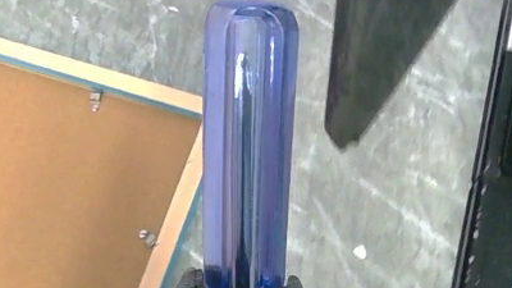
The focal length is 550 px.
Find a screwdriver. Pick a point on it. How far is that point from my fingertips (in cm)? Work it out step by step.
Where the fingertips would meet: at (249, 286), depth ≈ 14.9 cm
Screwdriver: at (252, 35), depth ≈ 11.2 cm
Forward = object depth - fingertip depth = 11.2 - 14.9 = -3.7 cm
Right of the fingertips ≈ 0.2 cm
Down from the fingertips ≈ -5.5 cm
Straight-line distance = √(forward² + right² + down²) = √((-3.7)² + 0.2² + (-5.5)²) = 6.6 cm
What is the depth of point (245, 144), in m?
0.118
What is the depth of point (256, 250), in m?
0.127
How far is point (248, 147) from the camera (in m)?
0.119
